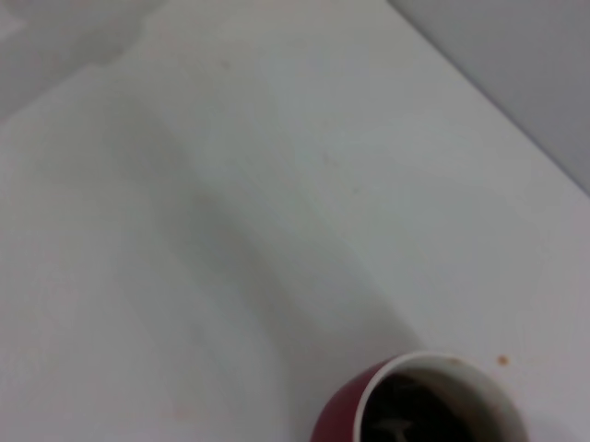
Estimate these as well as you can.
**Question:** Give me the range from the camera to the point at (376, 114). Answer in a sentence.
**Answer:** The point at (376, 114) sits 43.3 cm from the camera.

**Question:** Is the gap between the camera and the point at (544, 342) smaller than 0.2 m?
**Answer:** No

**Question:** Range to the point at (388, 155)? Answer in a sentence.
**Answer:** The point at (388, 155) appears at a camera distance of 41.4 cm.

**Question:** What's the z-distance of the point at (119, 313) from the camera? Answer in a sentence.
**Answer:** Looking through the camera, the point at (119, 313) is about 32.0 cm away.

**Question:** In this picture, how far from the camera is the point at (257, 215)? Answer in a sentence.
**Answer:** The distance between the lens and the point at (257, 215) is 36.9 cm.

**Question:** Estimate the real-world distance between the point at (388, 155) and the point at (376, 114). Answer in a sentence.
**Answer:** The 3D distance between the point at (388, 155) and the point at (376, 114) comes to 3.9 cm.

